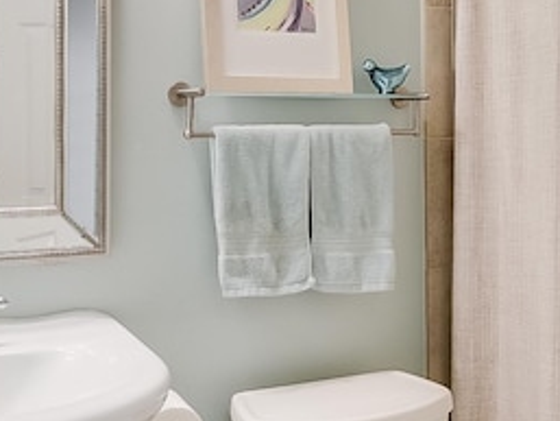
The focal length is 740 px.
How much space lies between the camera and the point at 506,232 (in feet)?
5.18

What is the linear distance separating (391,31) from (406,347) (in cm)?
73

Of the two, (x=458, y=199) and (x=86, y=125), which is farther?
(x=458, y=199)

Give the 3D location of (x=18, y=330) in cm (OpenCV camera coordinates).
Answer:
(-46, 21, 130)

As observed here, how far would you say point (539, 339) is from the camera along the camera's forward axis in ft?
4.94

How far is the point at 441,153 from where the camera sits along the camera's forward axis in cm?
173

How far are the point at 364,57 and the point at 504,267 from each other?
1.79 ft

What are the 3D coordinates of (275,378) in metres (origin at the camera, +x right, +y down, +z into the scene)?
(-0.01, 0.35, 1.59)

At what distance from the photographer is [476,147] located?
1653mm

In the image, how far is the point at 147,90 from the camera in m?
1.43

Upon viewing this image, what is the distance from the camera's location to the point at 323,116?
5.29 ft

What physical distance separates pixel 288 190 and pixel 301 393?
407mm

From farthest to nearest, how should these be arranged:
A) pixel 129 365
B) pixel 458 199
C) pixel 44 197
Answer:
1. pixel 458 199
2. pixel 44 197
3. pixel 129 365

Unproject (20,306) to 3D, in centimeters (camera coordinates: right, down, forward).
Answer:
(-47, 17, 135)

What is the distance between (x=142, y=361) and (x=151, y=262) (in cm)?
35

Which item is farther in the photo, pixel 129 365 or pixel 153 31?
pixel 153 31

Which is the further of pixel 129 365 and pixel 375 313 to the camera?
pixel 375 313

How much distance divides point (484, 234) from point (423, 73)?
15.6 inches

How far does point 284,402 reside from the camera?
1.46 metres

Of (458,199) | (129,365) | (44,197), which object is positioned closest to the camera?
(129,365)

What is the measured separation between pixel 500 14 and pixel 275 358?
87 cm

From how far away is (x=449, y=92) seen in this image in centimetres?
174

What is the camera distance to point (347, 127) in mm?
1552
